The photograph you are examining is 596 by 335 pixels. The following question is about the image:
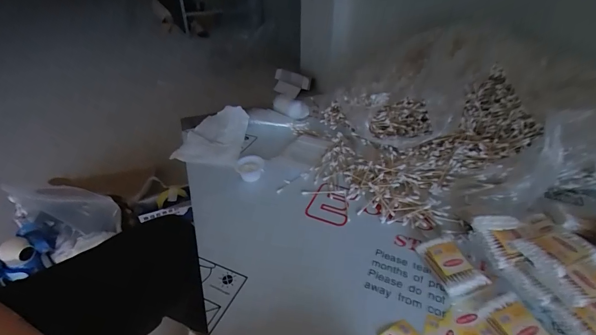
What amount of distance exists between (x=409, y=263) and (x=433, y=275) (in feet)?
0.107

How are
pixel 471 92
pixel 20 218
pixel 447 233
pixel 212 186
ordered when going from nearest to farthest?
1. pixel 447 233
2. pixel 212 186
3. pixel 471 92
4. pixel 20 218

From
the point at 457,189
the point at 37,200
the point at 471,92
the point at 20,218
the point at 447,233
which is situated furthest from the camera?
the point at 20,218

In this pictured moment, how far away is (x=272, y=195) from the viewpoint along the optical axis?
21.99 inches

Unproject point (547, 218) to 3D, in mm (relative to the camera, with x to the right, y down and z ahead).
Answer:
(372, 76, 474)

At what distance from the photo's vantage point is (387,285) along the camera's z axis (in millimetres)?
416

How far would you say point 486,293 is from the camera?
387mm

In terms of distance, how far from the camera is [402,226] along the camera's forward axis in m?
0.487

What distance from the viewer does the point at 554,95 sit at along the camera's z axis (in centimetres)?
59.9

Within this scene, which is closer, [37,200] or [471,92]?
[471,92]

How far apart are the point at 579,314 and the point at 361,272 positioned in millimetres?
243

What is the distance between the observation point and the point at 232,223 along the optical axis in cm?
54.7

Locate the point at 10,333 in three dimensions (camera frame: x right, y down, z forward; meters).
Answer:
(-0.200, 0.116, 0.221)

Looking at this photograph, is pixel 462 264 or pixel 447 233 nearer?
pixel 462 264

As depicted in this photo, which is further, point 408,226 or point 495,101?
point 495,101

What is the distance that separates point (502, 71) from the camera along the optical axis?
63.5cm

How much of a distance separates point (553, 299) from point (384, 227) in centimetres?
21.4

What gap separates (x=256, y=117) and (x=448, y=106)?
1.356ft

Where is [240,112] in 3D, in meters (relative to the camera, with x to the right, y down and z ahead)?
(-0.130, -0.125, 0.716)

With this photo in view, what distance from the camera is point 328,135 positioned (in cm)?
68.2

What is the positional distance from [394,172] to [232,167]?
29.8 cm

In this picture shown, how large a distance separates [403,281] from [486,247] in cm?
11.8

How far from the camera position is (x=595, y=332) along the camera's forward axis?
0.349 meters
